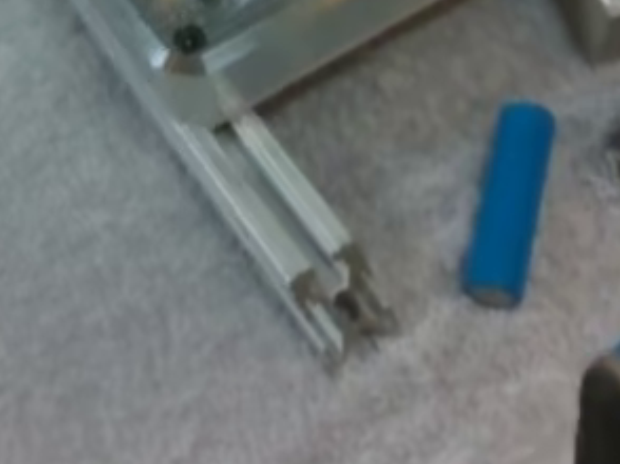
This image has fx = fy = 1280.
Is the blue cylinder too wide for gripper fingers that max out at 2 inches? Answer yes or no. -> No
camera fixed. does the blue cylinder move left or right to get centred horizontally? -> Left
